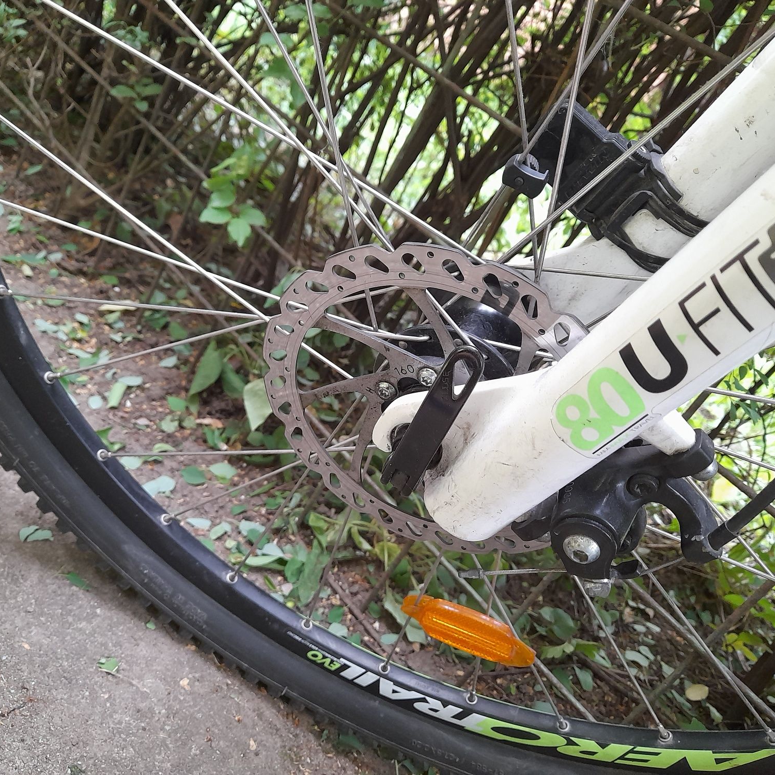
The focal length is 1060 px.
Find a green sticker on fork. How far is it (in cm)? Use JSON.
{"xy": [599, 409], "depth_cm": 45.0}
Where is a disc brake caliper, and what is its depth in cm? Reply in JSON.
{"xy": [621, 512], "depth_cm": 49.2}
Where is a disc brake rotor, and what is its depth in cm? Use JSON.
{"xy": [393, 361], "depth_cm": 52.2}
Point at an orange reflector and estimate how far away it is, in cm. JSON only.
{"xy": [468, 630], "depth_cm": 58.5}
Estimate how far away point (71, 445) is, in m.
0.628
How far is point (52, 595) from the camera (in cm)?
63.4
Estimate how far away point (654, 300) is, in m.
0.434
